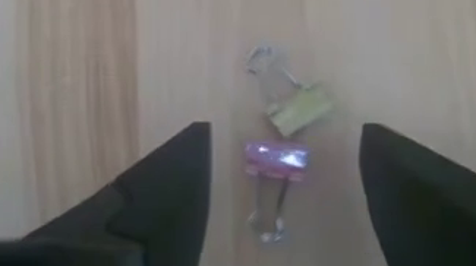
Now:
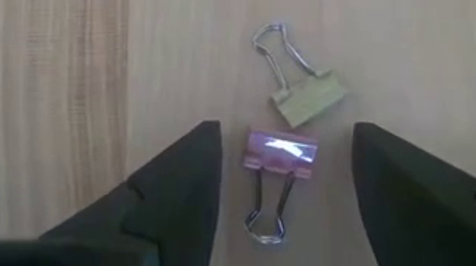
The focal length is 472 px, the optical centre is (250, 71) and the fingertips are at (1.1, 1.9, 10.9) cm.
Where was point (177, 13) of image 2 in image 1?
[176, 42]
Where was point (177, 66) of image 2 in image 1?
[180, 88]
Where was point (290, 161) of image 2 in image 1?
[285, 167]
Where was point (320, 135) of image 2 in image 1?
[310, 142]
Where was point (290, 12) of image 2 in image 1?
[276, 32]
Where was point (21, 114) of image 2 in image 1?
[50, 134]
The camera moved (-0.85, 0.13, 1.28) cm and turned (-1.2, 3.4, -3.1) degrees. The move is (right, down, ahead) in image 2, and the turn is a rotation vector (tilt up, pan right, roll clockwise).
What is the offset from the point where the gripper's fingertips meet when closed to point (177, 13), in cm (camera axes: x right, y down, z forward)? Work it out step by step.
Match in image 1: (176, 42)
Lens distortion: small
Without the rotation = (176, 42) rotated by (1.2, -3.4, 3.1) degrees = (149, 27)
Disparity in x = 149 - 177 = -28 px
Pixels from centre = 149 - 250 = -101 px
Depth = (focal length × move right - pixels from centre × move ahead) / disparity = (472 × (-0.85) - (-101) × 1.28) / (-28) = (-401.2 - (-129.28)) / (-28) = -271.92 / (-28) = 9.7 cm
Right of the camera = (x - centre x) × depth / focal length = (177 - 250) × 9.7 / 472 = -1.5 cm
Down from the camera = (y - centre y) × depth / focal length = (13 - 71) × 9.7 / 472 = -1.2 cm
From the fingertips = (right, down, depth) - fingertips = (-1.5, -1.2, 9.7) - (1.1, 1.9, 10.9) = (-2.6, -3.1, -1.2) cm
If I closed now, would that point be between the fingertips? no
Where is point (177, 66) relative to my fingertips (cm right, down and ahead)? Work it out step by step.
Match in image 1: (180, 88)
Lens distortion: small
Without the rotation = (180, 88) rotated by (1.2, -3.4, 3.1) degrees = (151, 74)
Disparity in x = 151 - 177 = -26 px
Pixels from centre = 151 - 250 = -99 px
Depth = (focal length × move right - pixels from centre × move ahead) / disparity = (472 × (-0.85) - (-99) × 1.28) / (-26) = (-401.2 - (-126.72)) / (-26) = -274.48 / (-26) = 10.6 cm
Right of the camera = (x - centre x) × depth / focal length = (177 - 250) × 10.6 / 472 = -1.6 cm
Down from the camera = (y - centre y) × depth / focal length = (66 - 71) × 10.6 / 472 = -0.1 cm
From the fingertips = (right, down, depth) - fingertips = (-1.6, -0.1, 10.6) - (1.1, 1.9, 10.9) = (-2.7, -2.0, -0.3) cm
If I closed now, would that point be between the fingertips? no
